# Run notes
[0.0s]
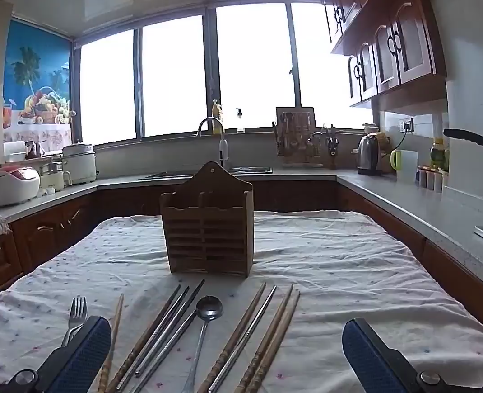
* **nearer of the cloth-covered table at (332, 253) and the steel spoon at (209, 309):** steel spoon
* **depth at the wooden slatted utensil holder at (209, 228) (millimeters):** 443
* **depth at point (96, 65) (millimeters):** 2168
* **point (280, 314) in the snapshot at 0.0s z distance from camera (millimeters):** 329
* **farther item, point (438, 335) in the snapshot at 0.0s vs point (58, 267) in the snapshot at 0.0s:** point (58, 267) in the snapshot at 0.0s
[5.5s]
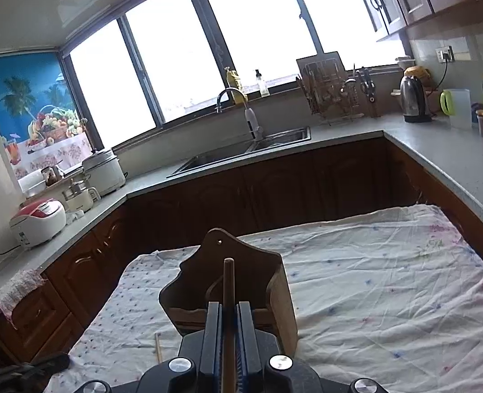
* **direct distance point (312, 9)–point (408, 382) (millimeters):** 2060
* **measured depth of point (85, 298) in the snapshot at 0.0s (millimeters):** 365
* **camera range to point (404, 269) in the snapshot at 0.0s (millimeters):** 419
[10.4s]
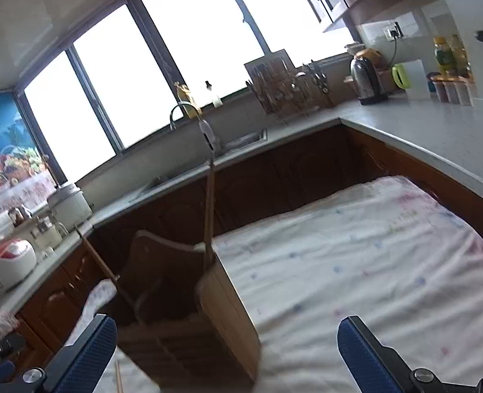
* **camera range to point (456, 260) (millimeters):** 269
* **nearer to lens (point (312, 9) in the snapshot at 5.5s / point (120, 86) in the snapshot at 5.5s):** point (312, 9) in the snapshot at 5.5s
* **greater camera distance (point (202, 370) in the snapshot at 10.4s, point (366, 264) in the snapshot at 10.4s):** point (366, 264) in the snapshot at 10.4s
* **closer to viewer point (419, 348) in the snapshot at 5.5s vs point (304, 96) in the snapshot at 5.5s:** point (419, 348) in the snapshot at 5.5s
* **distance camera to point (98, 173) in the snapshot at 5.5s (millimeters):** 1731
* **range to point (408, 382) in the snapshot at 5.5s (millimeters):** 225
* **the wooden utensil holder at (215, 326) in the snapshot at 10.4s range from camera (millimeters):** 225
